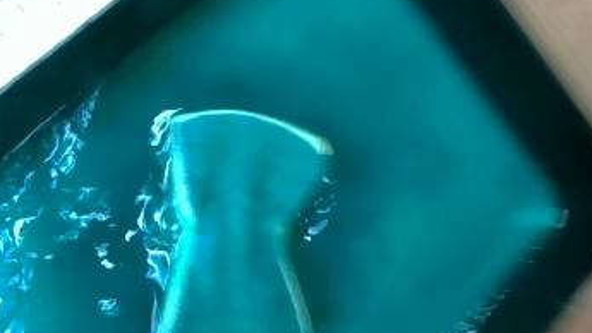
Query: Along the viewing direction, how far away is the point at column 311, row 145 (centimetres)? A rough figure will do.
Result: 19 cm
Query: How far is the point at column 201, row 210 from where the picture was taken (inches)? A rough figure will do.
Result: 7 in
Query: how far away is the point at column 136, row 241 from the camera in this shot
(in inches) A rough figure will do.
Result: 8 in
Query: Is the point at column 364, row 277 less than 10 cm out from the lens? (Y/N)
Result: N
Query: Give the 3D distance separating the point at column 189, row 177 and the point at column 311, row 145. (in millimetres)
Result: 41 mm
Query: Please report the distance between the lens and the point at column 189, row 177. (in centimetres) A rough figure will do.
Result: 18 cm
